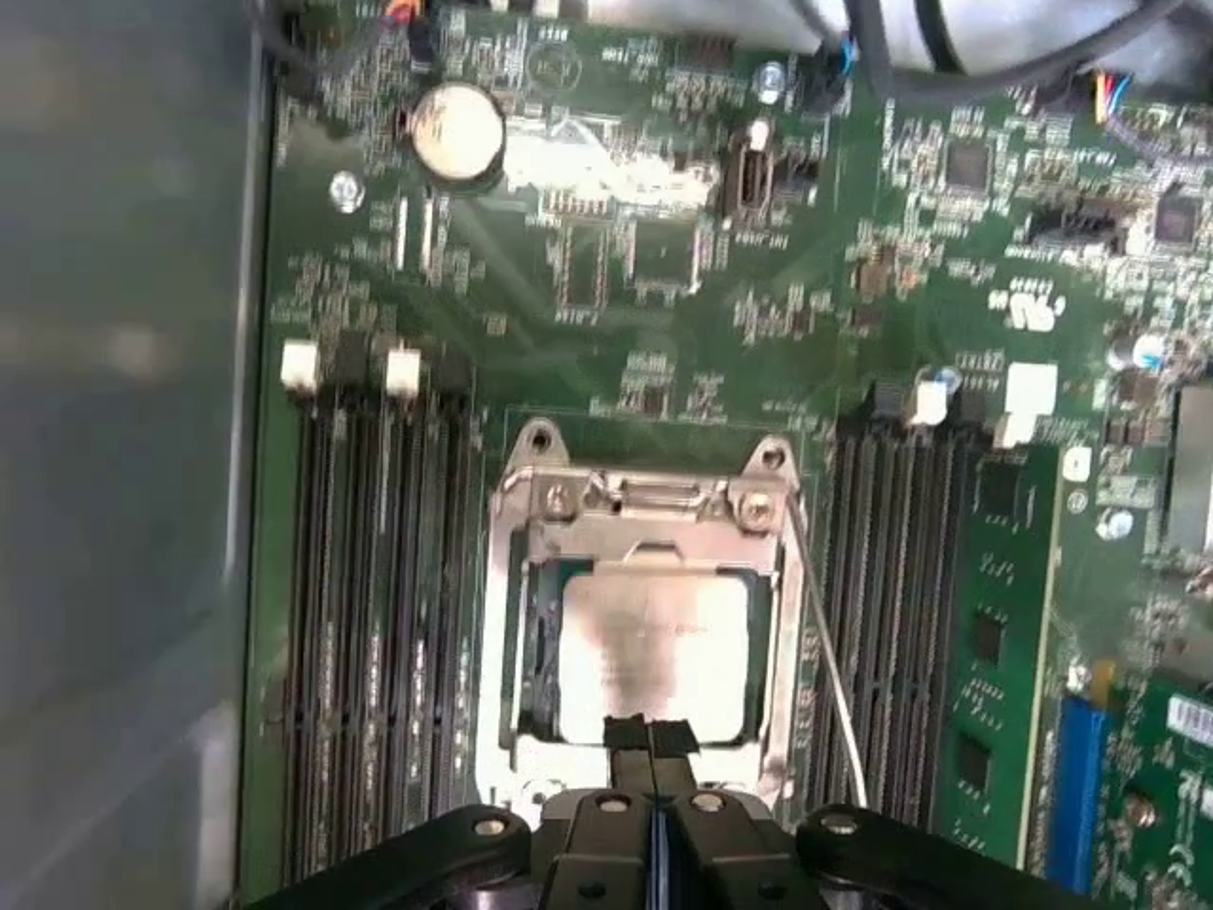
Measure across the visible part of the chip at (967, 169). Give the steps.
Real size ~ 1.2 cm
Edge pixels: (967, 143), (967, 190)
Apparent size = 190 - 143 = 47 px
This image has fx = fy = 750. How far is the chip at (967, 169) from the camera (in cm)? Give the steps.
Depth = focal length * real size / apparent size = 750 * 1.2 / 47 = 19.1 cm
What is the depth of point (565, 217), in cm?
17.5
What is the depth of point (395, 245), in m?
0.170
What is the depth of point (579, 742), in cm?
17.4
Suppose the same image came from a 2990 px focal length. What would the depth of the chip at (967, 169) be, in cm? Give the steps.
Depth = focal length * real size / apparent size = 2990 * 1.2 / 47 = 76.3 cm
